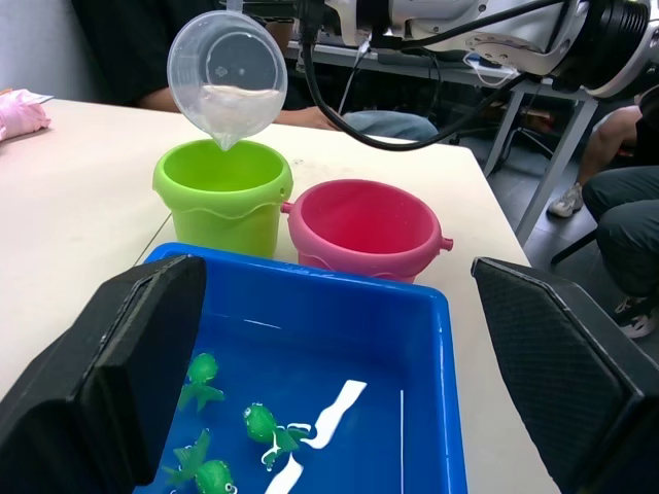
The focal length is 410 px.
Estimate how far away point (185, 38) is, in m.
0.29
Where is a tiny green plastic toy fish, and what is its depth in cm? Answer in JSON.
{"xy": [202, 371], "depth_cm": 23.5}
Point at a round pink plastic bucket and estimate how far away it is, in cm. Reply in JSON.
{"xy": [360, 226], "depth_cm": 34.0}
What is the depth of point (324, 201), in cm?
32.0
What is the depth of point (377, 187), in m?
0.32
